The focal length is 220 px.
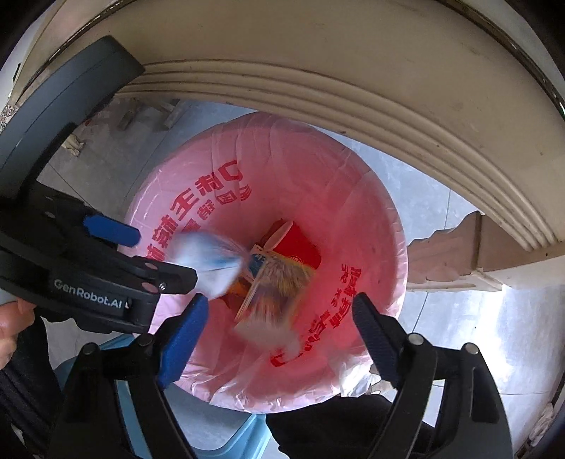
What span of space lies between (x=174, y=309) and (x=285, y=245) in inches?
7.68

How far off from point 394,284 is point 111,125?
0.969 m

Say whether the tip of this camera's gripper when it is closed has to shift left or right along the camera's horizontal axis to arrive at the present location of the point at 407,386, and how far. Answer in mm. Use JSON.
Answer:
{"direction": "right", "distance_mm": 37}

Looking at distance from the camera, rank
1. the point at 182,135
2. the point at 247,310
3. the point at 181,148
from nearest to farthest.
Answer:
the point at 181,148, the point at 247,310, the point at 182,135

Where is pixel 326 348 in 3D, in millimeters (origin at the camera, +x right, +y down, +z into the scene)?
(44, 103, 182)

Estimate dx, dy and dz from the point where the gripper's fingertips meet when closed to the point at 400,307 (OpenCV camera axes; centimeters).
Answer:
(9.3, 1.7, 1.5)

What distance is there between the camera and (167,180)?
19.3 cm

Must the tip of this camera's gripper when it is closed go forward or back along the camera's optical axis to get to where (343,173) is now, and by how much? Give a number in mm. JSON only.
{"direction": "forward", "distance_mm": 57}

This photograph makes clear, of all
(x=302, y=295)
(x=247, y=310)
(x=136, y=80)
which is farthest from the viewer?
(x=302, y=295)

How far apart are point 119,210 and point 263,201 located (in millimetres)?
457

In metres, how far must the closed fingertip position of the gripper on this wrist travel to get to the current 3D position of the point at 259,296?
0.185

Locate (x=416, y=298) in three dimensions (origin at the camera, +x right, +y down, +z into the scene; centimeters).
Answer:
(30.0, 13.3, 39.6)

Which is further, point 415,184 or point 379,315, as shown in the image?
point 415,184

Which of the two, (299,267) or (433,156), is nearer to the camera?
(433,156)

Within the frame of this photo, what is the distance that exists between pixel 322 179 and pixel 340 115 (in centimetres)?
14.0

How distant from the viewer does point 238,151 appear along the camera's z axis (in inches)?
8.22

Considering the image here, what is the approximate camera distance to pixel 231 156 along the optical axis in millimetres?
212

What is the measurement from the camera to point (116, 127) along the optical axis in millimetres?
554

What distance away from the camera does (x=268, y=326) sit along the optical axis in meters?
0.286

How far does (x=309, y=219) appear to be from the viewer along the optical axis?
0.309m

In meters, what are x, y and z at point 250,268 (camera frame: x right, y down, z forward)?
(-0.044, 0.046, 0.327)

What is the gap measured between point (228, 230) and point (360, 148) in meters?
0.372

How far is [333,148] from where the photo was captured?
17.4cm

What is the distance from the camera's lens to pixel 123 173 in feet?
1.656

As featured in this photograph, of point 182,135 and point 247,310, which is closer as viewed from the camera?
point 247,310

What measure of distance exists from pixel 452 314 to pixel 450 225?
22.4 centimetres

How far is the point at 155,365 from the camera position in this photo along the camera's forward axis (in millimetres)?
58
